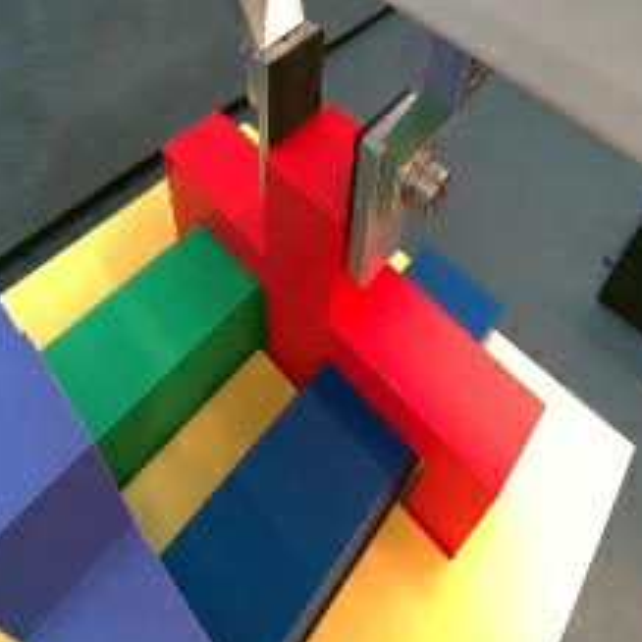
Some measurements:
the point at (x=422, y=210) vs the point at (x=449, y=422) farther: the point at (x=449, y=422)
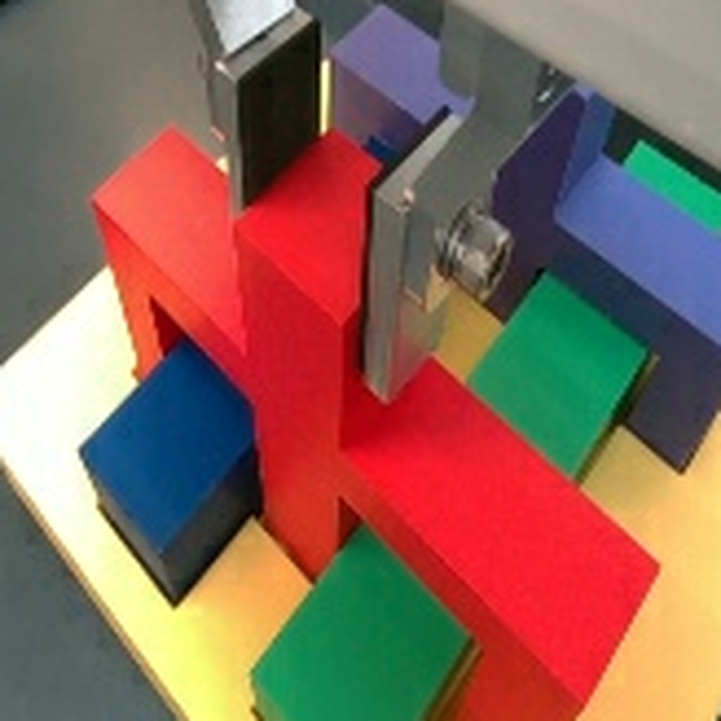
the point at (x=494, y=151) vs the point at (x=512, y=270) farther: the point at (x=512, y=270)
